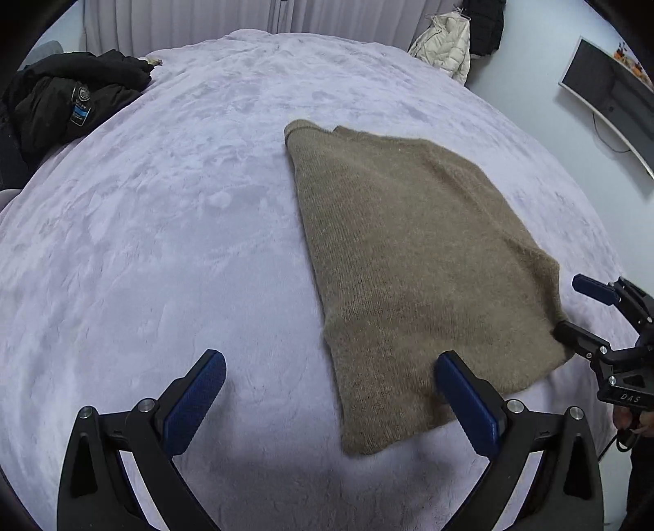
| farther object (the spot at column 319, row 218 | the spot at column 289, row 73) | The spot at column 289, row 73. |
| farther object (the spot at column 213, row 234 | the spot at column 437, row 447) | The spot at column 213, row 234. |
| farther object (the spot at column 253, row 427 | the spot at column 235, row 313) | The spot at column 235, row 313. |
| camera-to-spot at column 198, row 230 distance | 18.1cm. |
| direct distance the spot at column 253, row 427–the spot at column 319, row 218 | 13.3cm. |
